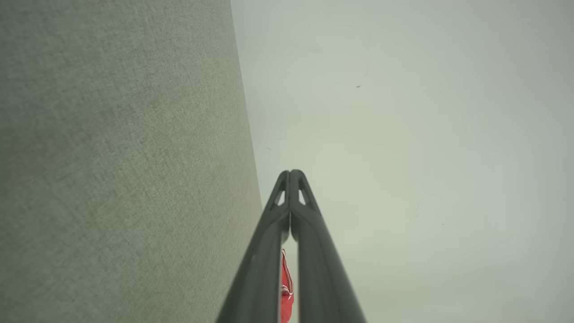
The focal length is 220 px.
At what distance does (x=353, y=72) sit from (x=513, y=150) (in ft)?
1.377

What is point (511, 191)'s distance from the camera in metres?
0.515

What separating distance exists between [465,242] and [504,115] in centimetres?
33.4

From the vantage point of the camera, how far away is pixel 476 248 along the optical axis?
0.576m

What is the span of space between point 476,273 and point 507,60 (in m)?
0.571

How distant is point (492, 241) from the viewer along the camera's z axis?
56.7 centimetres

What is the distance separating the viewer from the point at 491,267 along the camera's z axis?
1.982 feet

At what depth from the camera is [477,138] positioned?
1.575 feet

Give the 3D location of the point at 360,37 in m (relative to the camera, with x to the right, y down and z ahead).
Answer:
(0.140, -0.255, 0.411)

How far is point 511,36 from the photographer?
39.3 centimetres

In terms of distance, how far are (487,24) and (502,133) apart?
0.234 meters

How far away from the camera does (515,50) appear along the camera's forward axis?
40.2 cm

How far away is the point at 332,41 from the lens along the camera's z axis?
40.7 cm

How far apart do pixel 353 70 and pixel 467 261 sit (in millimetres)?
609

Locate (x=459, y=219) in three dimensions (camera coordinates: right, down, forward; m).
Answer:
(0.447, 0.125, 0.555)

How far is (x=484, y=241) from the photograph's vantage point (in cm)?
56.7

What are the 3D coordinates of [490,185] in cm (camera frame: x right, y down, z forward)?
(49.4, 3.6, 51.4)
